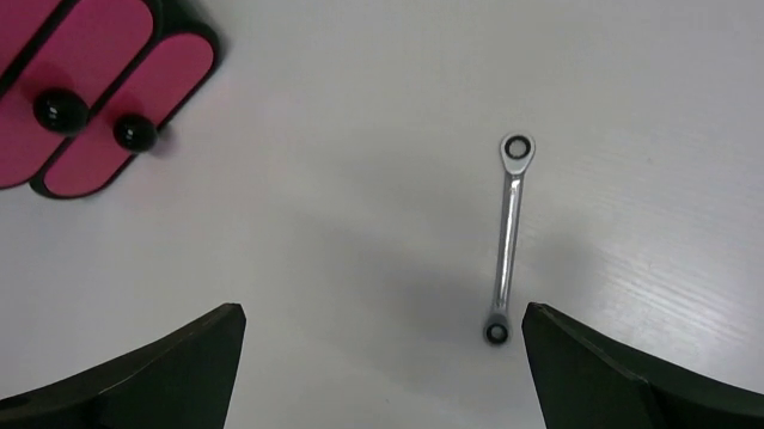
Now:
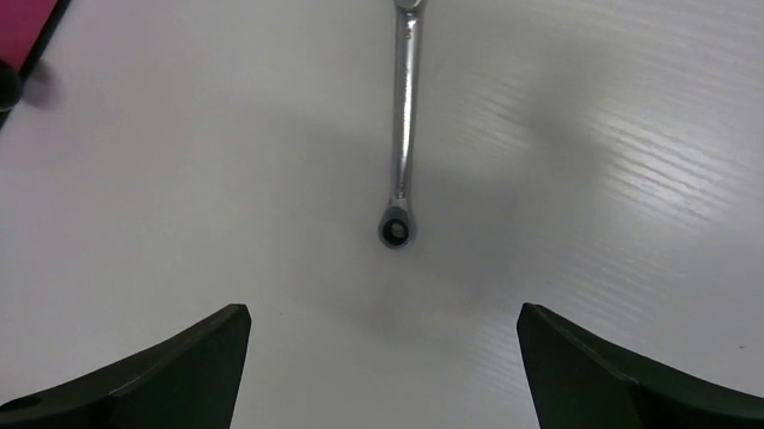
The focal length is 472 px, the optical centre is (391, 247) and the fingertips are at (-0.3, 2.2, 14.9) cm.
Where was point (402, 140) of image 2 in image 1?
[504, 265]
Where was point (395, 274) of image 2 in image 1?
[494, 368]
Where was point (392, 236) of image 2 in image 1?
[492, 336]
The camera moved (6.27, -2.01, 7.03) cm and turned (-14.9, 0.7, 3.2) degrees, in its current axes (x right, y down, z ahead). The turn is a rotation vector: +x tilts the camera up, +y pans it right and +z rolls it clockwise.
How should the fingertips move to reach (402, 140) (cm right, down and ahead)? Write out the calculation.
In image 1: (504, 265)
Lens distortion: small
Without the rotation = (504, 265) rotated by (14.9, -0.7, -3.2) degrees = (498, 134)
Parallax in x = 498 - 402 = 96 px
Pixels from centre = 498 - 391 = 107 px
Depth = (focal length × move right - pixels from centre × move ahead) / parallax = (472 × 6.27 - 107 × 7.03) / 96 = (2959.44 - 752.21) / 96 = 2207.23 / 96 = 23.0 cm
Right of the camera = (x - centre x) × depth / focal length = (402 - 391) × 23.0 / 472 = 0.5 cm
Down from the camera = (y - centre y) × depth / focal length = (140 - 247) × 23.0 / 472 = -5.2 cm
From the fingertips = (right, down, depth) - fingertips = (0.5, -5.2, 23.0) - (-0.3, 2.2, 14.9) = (0.8, -7.4, 8.1) cm
Between the fingers? no
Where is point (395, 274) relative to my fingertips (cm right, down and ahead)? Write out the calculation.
In image 1: (494, 368)
Lens distortion: small
Without the rotation = (494, 368) rotated by (14.9, -0.7, -3.2) degrees = (488, 237)
Parallax in x = 488 - 395 = 93 px
Pixels from centre = 488 - 391 = 97 px
Depth = (focal length × move right - pixels from centre × move ahead) / parallax = (472 × 6.27 - 97 × 7.03) / 93 = (2959.44 - 681.91) / 93 = 2277.53 / 93 = 24.5 cm
Right of the camera = (x - centre x) × depth / focal length = (395 - 391) × 24.5 / 472 = 0.2 cm
Down from the camera = (y - centre y) × depth / focal length = (274 - 247) × 24.5 / 472 = 1.4 cm
From the fingertips = (right, down, depth) - fingertips = (0.2, 1.4, 24.5) - (-0.3, 2.2, 14.9) = (0.5, -0.8, 9.6) cm
Between the fingers? no
